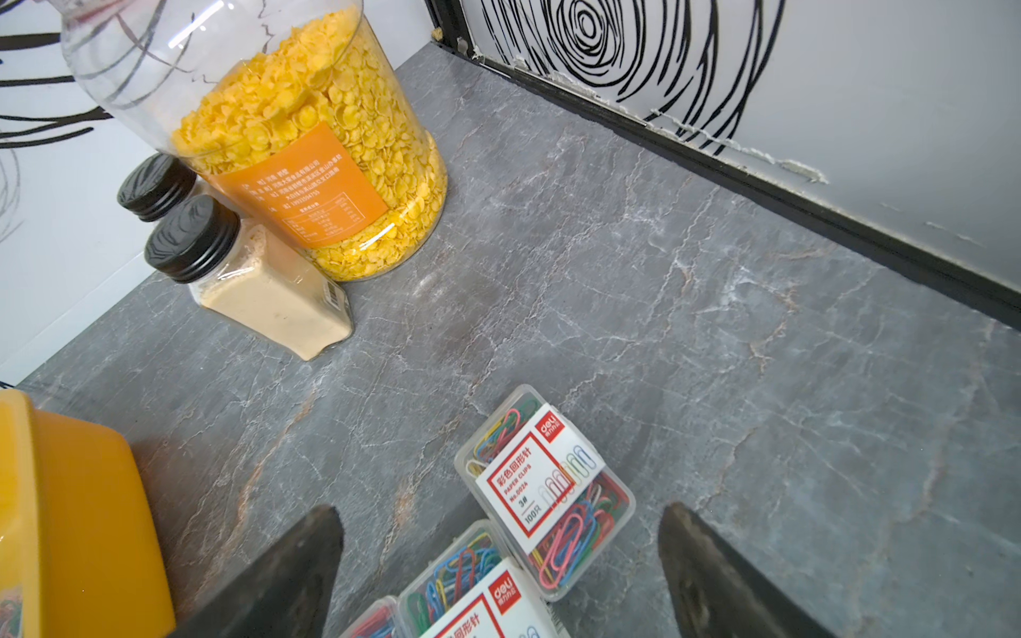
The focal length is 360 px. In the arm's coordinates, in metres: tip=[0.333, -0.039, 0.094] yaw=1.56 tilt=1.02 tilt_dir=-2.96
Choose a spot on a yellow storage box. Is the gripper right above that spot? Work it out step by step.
Yellow storage box: pixel (83, 577)
Where the gripper would land: (545, 528)
Error right in the picture: about -0.213 m
Error up in the picture: about -0.021 m
Picture right, in the arm's axes = (cos(yaw), sin(yaw)) = (cos(1.56), sin(1.56)) = (0.011, 1.000)
Picture up, in the arm's axes = (-sin(yaw), cos(yaw)) = (-1.000, 0.011)
Move = error right * picture right + error up * picture up = -0.213 * (0.011, 1.000) + (-0.021) * (-1.000, 0.011) = (0.019, -0.213) m
Target = tip + move = (0.333, -0.039) + (0.019, -0.213) = (0.352, -0.252) m
Distance to move = sqrt(0.019^2 + (-0.213)^2) = 0.214 m
Lined up (within 0.02 m)? 0.214 >= 0.02, so no
